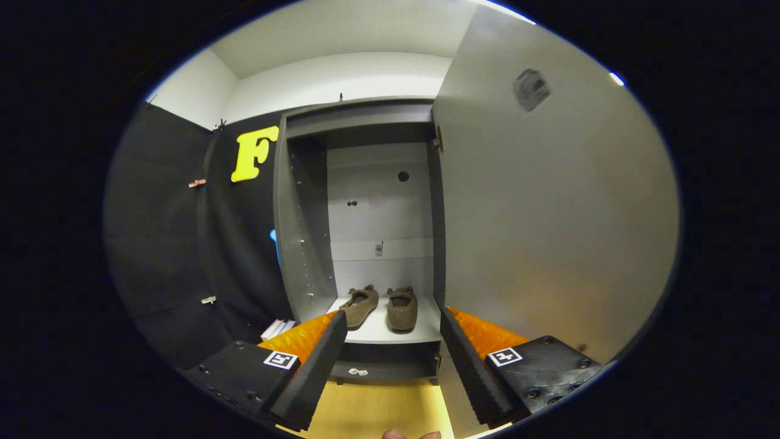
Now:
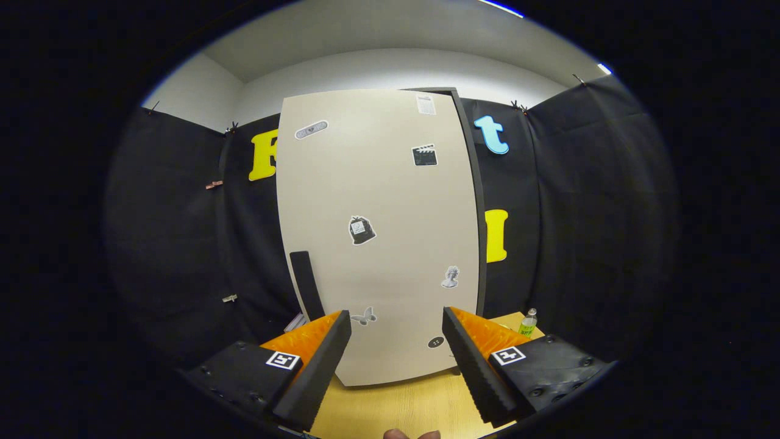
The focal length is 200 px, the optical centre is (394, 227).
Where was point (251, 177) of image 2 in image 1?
[233, 177]
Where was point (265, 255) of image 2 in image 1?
[244, 258]
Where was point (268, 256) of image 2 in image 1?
[247, 258]
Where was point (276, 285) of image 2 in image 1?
[254, 289]
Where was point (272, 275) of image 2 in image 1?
[250, 279]
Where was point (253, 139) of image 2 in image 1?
[239, 138]
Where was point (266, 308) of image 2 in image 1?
[245, 311]
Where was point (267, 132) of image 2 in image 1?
[253, 132]
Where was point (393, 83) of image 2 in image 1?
[386, 86]
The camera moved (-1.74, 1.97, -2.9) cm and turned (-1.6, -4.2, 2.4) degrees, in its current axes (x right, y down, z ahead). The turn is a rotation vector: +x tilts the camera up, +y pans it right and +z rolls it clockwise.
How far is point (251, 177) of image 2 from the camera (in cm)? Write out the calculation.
In image 1: (233, 177)
Lens distortion: too large to triangulate
Estimated depth ≈ 81.7 cm
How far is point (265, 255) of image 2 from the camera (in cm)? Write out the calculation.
In image 1: (244, 258)
Lens distortion: too large to triangulate
Estimated depth ≈ 85.1 cm
